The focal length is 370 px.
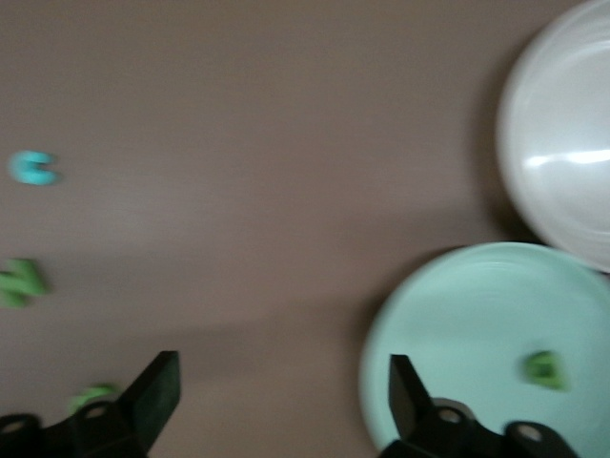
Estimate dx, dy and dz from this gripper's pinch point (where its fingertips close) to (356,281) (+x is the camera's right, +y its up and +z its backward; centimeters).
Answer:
(4.8, 2.5, -11.8)

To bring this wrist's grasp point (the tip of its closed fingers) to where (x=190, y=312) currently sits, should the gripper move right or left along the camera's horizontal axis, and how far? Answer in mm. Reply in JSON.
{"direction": "left", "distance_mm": 80}

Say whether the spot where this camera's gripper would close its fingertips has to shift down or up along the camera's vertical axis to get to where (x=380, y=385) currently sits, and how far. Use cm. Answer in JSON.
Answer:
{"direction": "down", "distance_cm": 5.2}

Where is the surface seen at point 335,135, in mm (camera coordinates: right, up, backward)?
(20, 73, -279)

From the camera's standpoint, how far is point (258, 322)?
0.927 feet

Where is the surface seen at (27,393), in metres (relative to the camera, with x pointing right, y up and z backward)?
(-0.216, -0.123, -0.281)

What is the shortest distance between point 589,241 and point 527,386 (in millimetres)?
119

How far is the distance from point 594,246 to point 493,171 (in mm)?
93

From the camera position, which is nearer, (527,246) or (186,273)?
(527,246)

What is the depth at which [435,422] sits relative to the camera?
0.338 feet

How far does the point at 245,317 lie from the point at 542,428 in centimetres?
21.6

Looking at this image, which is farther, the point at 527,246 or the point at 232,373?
the point at 232,373

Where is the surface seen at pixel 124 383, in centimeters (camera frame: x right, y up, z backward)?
(-14.2, -11.5, -28.2)

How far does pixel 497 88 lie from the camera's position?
27.9 centimetres

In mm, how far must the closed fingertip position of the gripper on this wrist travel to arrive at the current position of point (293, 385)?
132

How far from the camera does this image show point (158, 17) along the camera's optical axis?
274 millimetres

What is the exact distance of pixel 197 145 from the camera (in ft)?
0.910

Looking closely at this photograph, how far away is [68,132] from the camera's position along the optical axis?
0.903 feet

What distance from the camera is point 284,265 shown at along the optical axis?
28.1 centimetres

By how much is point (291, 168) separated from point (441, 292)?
14.6 cm

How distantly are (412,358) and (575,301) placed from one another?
12.2 centimetres

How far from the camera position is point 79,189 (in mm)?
277

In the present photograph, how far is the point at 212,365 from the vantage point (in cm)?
28.3

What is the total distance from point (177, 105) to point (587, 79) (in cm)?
30.8
